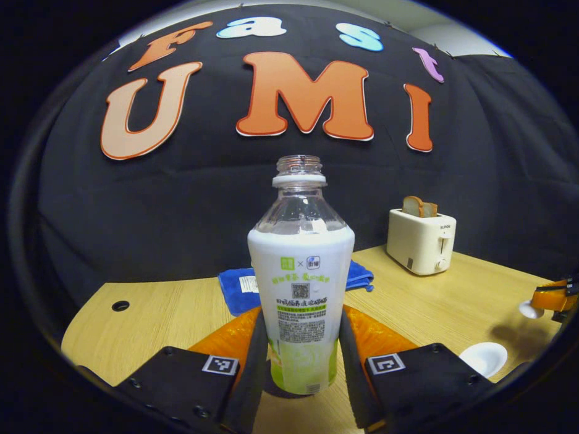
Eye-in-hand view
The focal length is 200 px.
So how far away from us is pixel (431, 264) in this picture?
Roughly 41.0 centimeters

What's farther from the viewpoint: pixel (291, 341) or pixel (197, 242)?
Pixel (197, 242)

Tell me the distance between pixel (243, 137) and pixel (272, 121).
Roughly 8.7 centimeters

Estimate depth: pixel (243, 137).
Roughly 44.3 centimeters

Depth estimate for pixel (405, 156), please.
Roughly 57.7 centimeters

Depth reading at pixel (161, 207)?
Roughly 42.2 centimeters

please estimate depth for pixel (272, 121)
Roughly 44.6 centimeters

